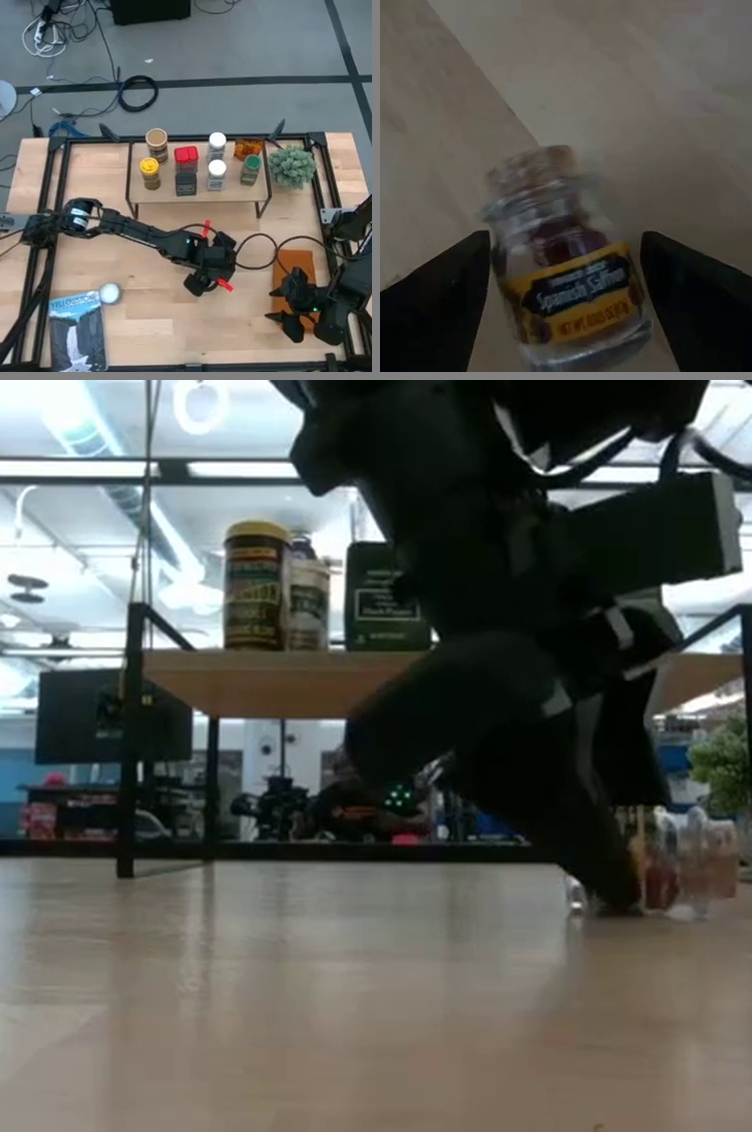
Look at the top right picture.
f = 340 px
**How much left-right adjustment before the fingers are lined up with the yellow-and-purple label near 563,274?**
Left 0.4 centimetres

